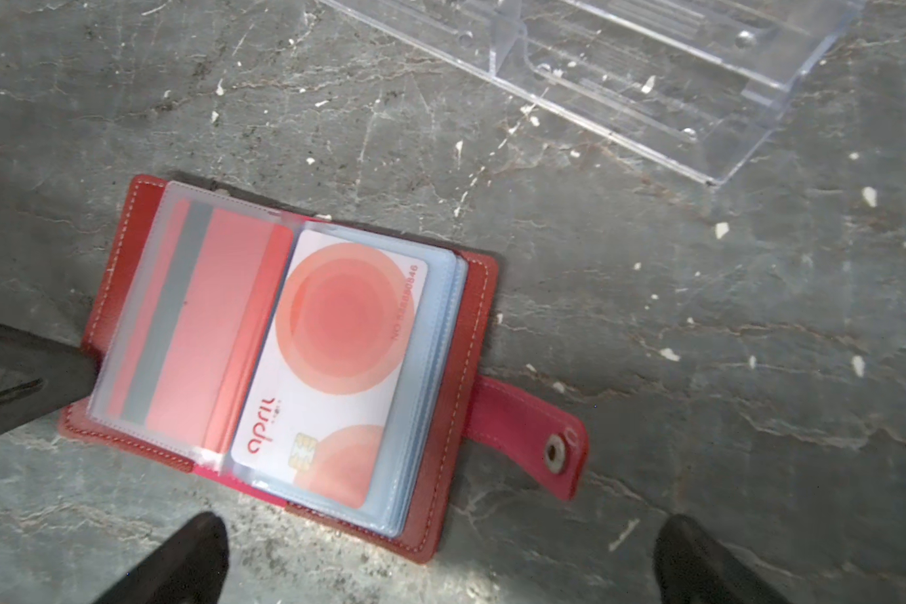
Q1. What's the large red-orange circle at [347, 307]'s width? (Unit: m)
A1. 0.052

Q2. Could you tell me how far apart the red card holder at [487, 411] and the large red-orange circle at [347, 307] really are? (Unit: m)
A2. 0.062

